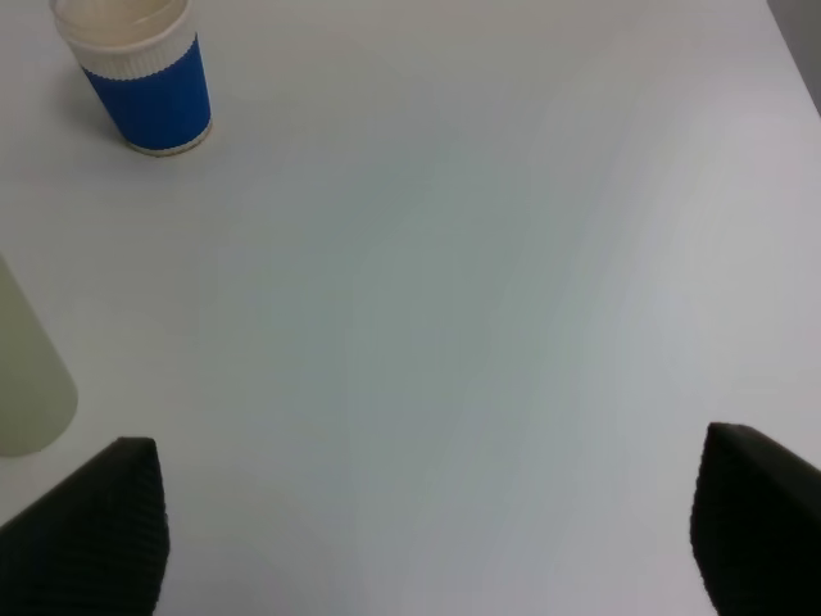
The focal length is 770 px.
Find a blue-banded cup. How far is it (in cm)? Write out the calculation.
Position in the image: (139, 77)
Edge pixels: (88, 81), (202, 61)
Size in the image = √((202 - 88)² + (81 - 61)²) = 116 px
Physical size ≈ 6.4 cm
Depth = focal length · physical size / size in the image = 770 · 6.4 / 116 = 42.5 cm
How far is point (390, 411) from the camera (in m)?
0.380
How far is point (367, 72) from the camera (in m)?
0.535
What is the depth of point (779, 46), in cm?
54.0
